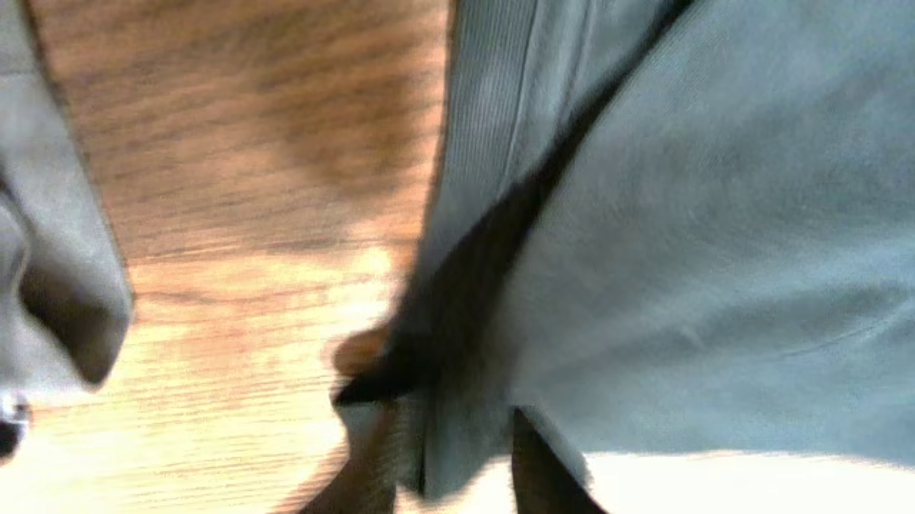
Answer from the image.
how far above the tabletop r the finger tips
32 millimetres
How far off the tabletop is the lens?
97 millimetres
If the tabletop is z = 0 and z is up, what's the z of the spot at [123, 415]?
0 millimetres
